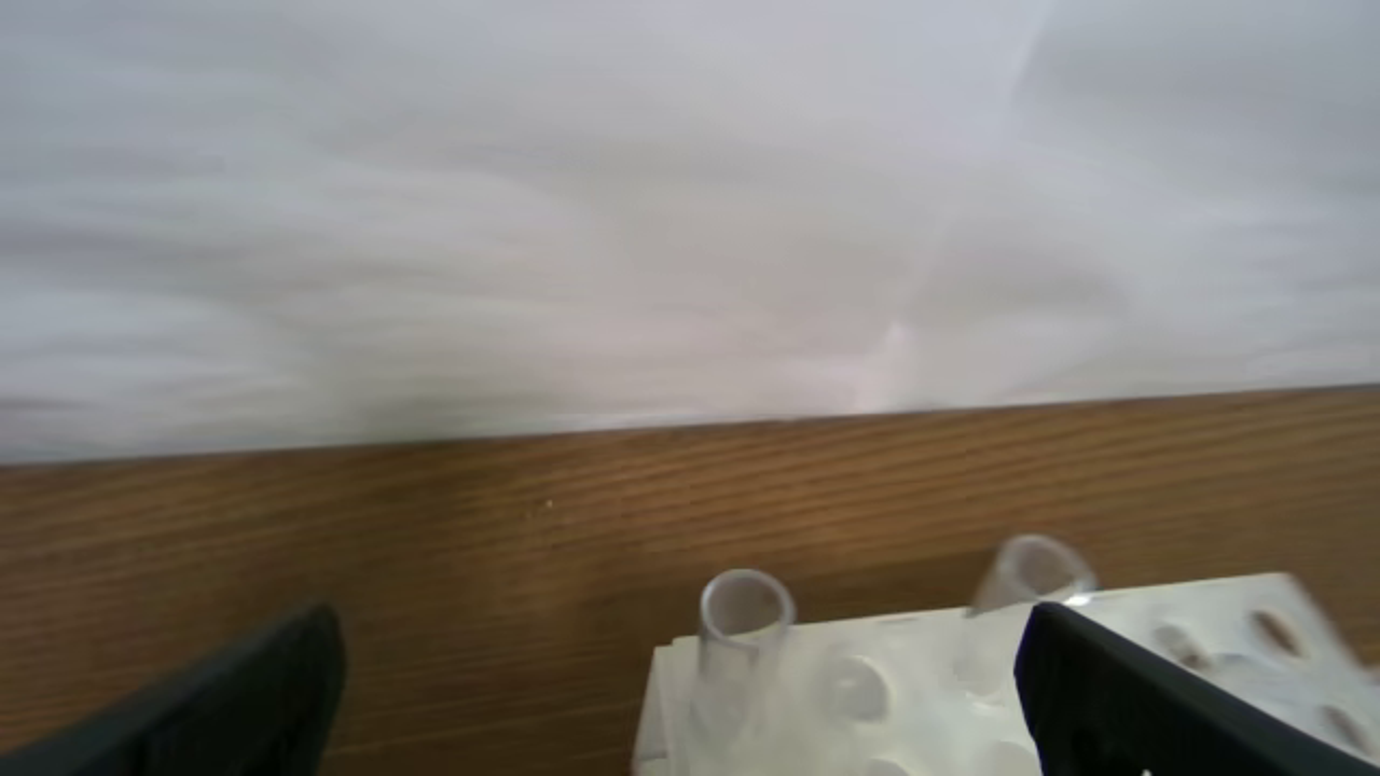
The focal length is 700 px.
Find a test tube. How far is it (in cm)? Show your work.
Location: (740, 680)
Opposite edges: (700, 655), (777, 662)
Size in the image = √((777 - 700)² + (662 - 655)²) = 77 px
True size ≈ 1.8 cm
Distance = focal length · true size / size in the image = 700 · 1.8 / 77 = 16.4 cm
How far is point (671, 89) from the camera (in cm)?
22.0
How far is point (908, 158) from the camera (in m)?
0.252
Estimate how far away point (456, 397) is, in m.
0.299
